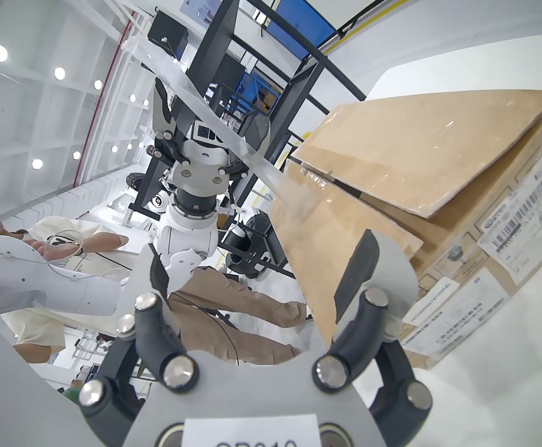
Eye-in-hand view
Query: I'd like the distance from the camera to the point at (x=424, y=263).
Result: ~0.138 m
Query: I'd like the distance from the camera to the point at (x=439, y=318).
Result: ~0.172 m
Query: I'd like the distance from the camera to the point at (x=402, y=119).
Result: ~0.199 m
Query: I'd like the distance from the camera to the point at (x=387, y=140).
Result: ~0.202 m
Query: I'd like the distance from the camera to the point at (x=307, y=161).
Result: ~0.331 m
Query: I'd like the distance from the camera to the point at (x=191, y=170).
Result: ~0.261 m
